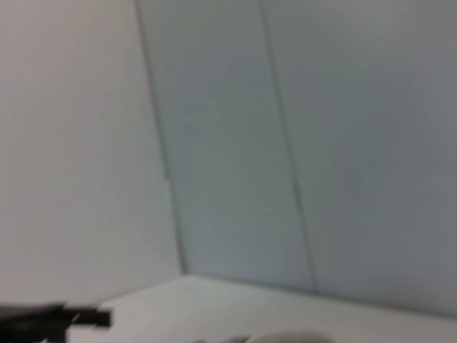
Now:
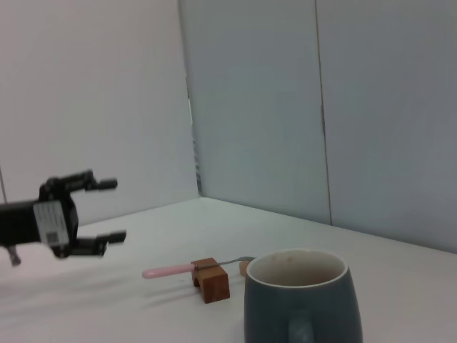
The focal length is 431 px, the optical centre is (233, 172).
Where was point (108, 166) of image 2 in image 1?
[88, 249]
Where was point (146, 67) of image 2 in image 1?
[125, 149]
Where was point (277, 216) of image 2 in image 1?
[262, 289]
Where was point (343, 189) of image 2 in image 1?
[325, 258]
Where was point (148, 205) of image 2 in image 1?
[131, 286]
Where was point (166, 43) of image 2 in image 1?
[145, 125]
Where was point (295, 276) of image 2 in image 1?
out of view
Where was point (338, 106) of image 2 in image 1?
[312, 179]
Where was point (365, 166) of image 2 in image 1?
[343, 235]
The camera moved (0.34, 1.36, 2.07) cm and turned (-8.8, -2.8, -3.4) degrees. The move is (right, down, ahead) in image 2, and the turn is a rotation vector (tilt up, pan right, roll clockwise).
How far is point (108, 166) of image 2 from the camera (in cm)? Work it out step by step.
Match in image 1: (88, 249)
Lens distortion: small
Without the rotation = (88, 249) rotated by (8.8, 2.8, 3.4) degrees = (111, 174)
Disparity in y = 174 - 166 = 8 px, too small to triangulate
Estimated depth ≈ 93.5 cm
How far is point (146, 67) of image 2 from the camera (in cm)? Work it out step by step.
Match in image 1: (125, 149)
Lens distortion: small
Without the rotation = (125, 149) rotated by (8.8, 2.8, 3.4) degrees = (149, 76)
Disparity in y = 76 - 67 = 9 px, too small to triangulate
Estimated depth ≈ 96.5 cm
